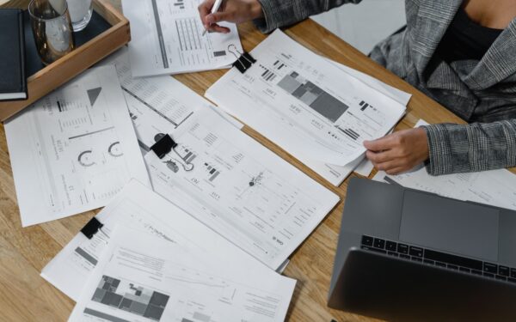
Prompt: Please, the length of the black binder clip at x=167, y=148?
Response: 0.07 meters

